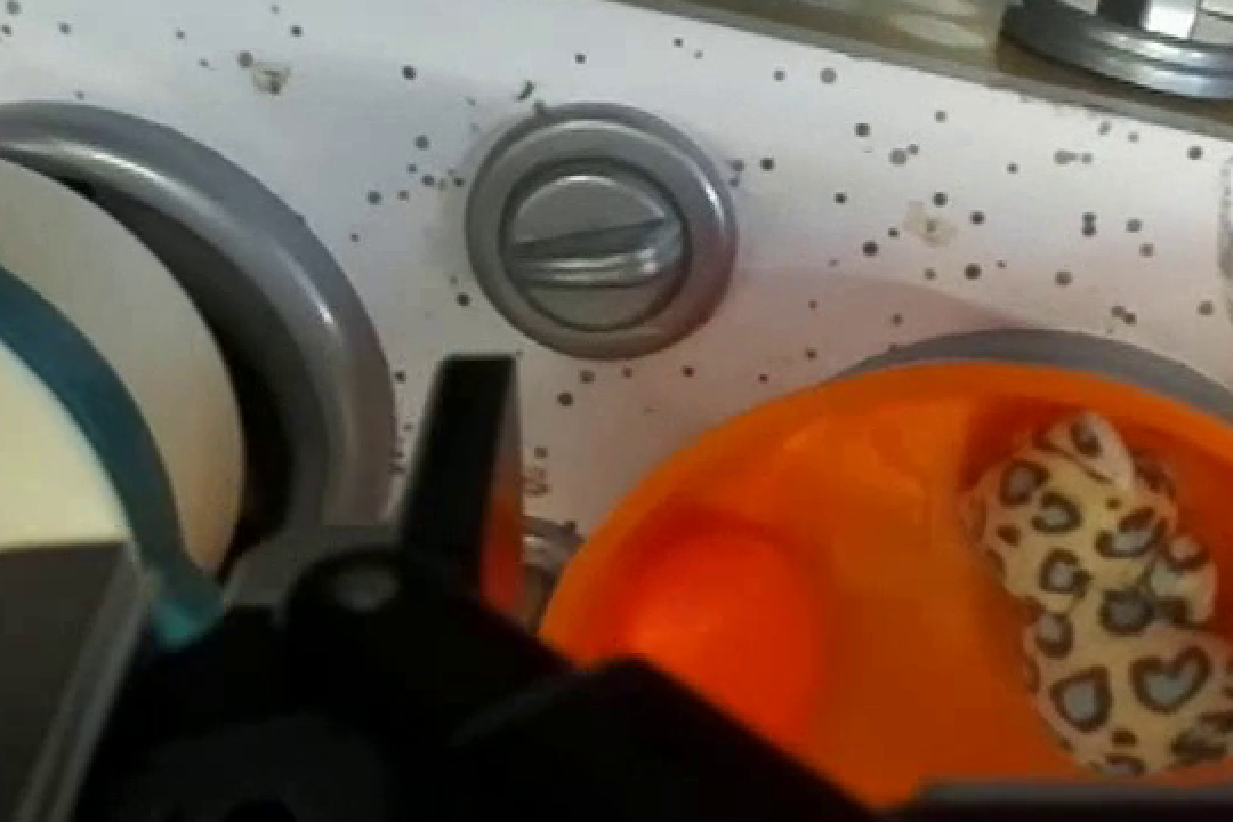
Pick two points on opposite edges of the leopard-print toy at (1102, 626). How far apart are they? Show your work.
Real size ≈ 3.7 cm
Edge pixels: (1029, 671), (1212, 559)
Size in the image = √((1212 - 1029)² + (671 - 559)²) = 215 px
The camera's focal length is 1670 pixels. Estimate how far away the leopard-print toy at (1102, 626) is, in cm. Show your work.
Distance from the camera = focal length × real size / size in the image = 1670 × 3.7 / 215 = 28.7 cm
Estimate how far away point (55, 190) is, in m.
0.32
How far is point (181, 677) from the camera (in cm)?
11.2
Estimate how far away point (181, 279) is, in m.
0.34
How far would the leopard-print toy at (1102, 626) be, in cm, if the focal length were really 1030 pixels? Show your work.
Distance from the camera = focal length × real size / size in the image = 1030 × 3.7 / 215 = 17.7 cm
